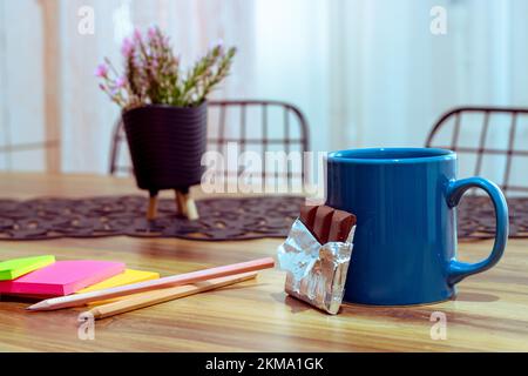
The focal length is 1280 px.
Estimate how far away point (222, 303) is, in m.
0.887
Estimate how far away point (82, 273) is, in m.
0.918
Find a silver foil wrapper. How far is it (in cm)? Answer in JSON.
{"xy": [315, 268], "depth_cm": 85.6}
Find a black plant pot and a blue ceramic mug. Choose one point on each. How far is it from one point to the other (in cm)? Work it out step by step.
Black plant pot: at (167, 145), depth ≈ 121.8 cm
Blue ceramic mug: at (406, 223), depth ≈ 85.1 cm
Difference across the image ≈ 19.8 cm
Depth difference = 121.8 − 85.1 = 36.7 cm
Total distance = √(difference across the image² + depth difference²) = √(19.8² + 36.7²) = 41.7 cm
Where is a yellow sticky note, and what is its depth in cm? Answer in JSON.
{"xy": [122, 280], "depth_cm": 92.3}
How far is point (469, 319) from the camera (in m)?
0.827
